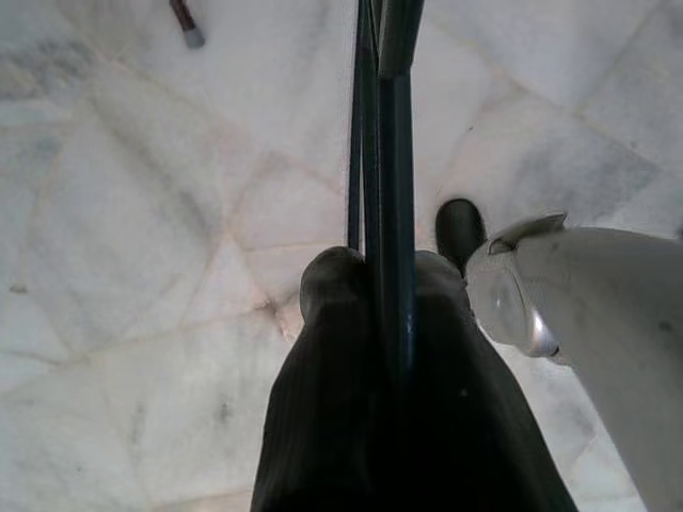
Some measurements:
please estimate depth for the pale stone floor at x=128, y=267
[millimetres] ~703 millimetres
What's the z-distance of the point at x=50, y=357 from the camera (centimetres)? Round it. ~76 centimetres
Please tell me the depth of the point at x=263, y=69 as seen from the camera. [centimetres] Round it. ~62 centimetres
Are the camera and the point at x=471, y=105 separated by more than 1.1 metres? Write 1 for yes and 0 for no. 0
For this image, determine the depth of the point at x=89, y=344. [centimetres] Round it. ~75 centimetres
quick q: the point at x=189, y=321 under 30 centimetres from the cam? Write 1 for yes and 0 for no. 0
